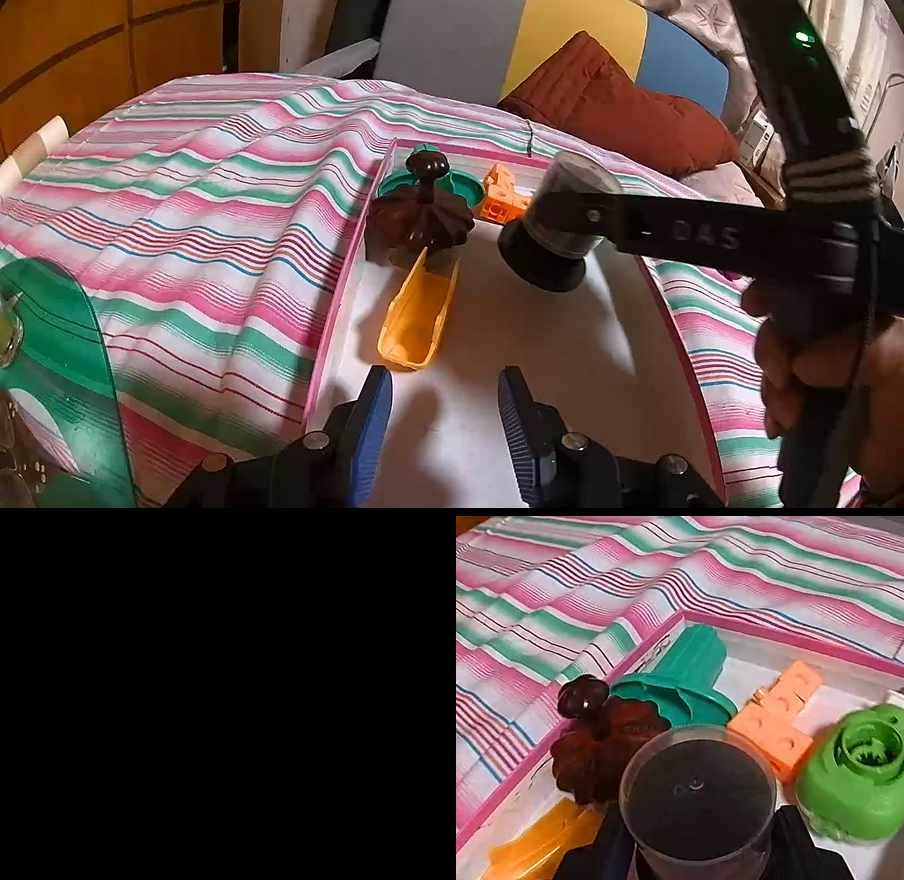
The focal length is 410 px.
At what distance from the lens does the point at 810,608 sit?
280mm

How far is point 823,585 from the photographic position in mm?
300

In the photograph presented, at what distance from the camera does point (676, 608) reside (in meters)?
0.309

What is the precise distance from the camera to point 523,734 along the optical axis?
0.237 meters

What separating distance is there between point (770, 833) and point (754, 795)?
0.012 m

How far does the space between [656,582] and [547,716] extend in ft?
0.464

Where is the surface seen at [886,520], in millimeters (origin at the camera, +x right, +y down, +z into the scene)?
(456, -403, 764)

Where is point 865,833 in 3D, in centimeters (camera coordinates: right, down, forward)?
(7.3, 5.4, 14.3)

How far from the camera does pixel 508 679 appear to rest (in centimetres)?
30.2

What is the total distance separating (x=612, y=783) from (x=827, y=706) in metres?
0.124

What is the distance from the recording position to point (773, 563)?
333 millimetres

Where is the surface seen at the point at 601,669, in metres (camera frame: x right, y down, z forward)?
(-0.053, -0.019, 0.269)

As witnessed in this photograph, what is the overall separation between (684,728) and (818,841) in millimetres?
98

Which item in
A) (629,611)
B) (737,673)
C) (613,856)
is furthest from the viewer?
(629,611)

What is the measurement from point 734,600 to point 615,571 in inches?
5.14

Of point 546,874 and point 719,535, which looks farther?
point 719,535

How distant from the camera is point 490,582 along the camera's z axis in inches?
17.16

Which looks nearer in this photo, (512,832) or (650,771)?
(650,771)

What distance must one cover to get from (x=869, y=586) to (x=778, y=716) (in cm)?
16.4

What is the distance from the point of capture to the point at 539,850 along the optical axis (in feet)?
0.551

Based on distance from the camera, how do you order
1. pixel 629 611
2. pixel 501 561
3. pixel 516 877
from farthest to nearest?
pixel 501 561
pixel 629 611
pixel 516 877

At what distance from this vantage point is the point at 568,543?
0.470 m

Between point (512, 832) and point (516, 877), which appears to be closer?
point (516, 877)
